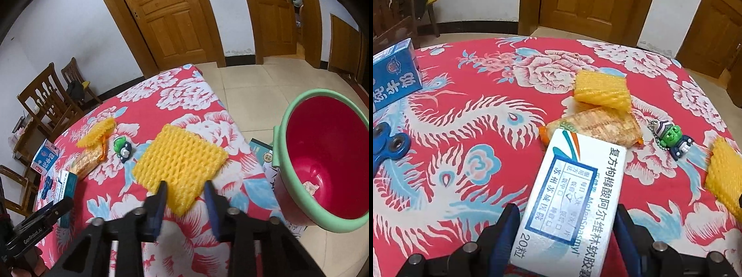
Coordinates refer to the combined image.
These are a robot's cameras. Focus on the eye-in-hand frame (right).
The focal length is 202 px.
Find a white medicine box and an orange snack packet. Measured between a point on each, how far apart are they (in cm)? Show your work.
White medicine box: pixel (570, 201), depth ≈ 11.0 cm
Orange snack packet: pixel (602, 128), depth ≈ 16.3 cm
Difference in the image plane ≈ 5.6 cm
Depth difference = 16.3 - 11.0 = 5.3 cm
Total distance = √(difference in the image plane² + depth difference²) = √(5.6² + 5.3²) = 7.7 cm
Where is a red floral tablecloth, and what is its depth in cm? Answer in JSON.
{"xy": [472, 201], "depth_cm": 13.4}
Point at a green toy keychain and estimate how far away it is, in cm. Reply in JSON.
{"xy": [674, 139], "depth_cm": 18.1}
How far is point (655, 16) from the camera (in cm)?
113.3
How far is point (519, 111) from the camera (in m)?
0.191
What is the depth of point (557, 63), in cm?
25.3
